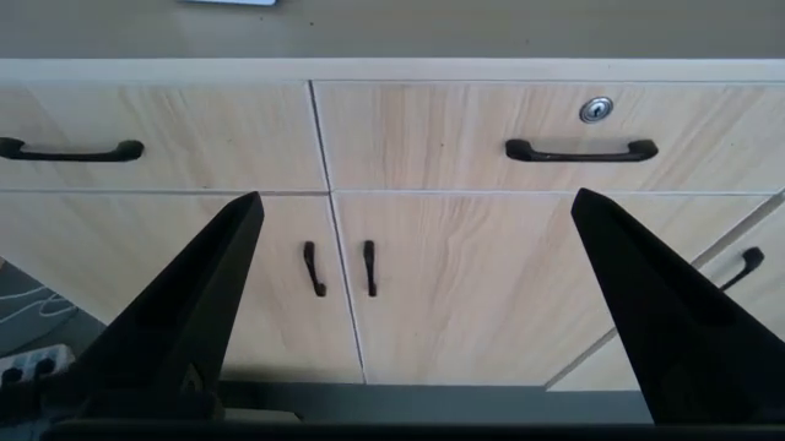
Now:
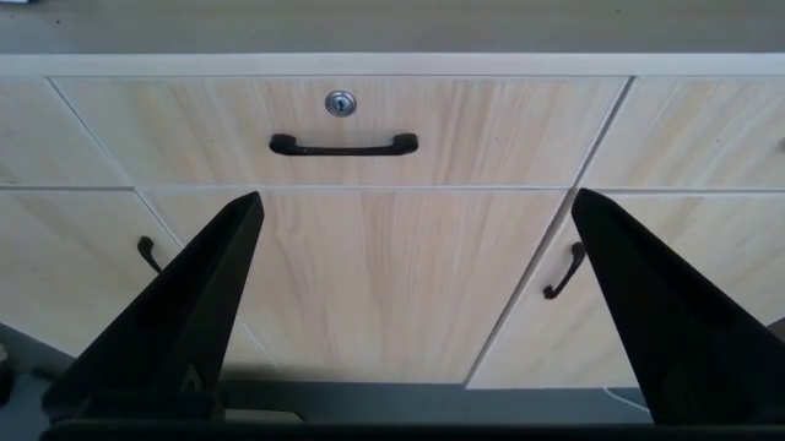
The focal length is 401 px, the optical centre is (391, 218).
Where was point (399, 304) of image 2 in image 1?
[531, 309]
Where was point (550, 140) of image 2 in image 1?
[783, 146]
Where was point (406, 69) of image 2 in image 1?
[684, 74]
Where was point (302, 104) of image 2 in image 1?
[557, 110]
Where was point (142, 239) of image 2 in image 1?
[307, 244]
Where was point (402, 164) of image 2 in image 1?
[621, 170]
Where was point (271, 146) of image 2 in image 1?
[507, 151]
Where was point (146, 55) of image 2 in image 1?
[426, 58]
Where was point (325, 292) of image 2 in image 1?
[464, 296]
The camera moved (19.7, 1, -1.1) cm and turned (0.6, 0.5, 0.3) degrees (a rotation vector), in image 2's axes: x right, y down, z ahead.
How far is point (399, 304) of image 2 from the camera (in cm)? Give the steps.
Match in image 1: (531, 309)
Lens distortion: small
Without the rotation = (531, 309) rotated by (-0.6, -0.5, -0.3) degrees = (528, 312)
Shift in x = 528 - 399 = 129 px
Pixels from centre = 528 - 391 = 137 px
Depth = (focal length * move right - pixels from centre * move ahead) / shift = (401 * 19.7 - 137 * (-1.1)) / 129 = (7899.7 - (-150.7)) / 129 = 8050.4 / 129 = 62.4 cm
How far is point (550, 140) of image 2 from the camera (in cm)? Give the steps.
Match in image 1: (783, 146)
Lens distortion: small
Without the rotation = (783, 146) rotated by (-0.6, -0.5, -0.3) degrees = (775, 149)
Shift in x = 775 - 550 = 225 px
Pixels from centre = 775 - 391 = 384 px
Depth = (focal length * move right - pixels from centre * move ahead) / shift = (401 * 19.7 - 384 * (-1.1)) / 225 = (7899.7 - (-422.4)) / 225 = 8322.1 / 225 = 37.0 cm
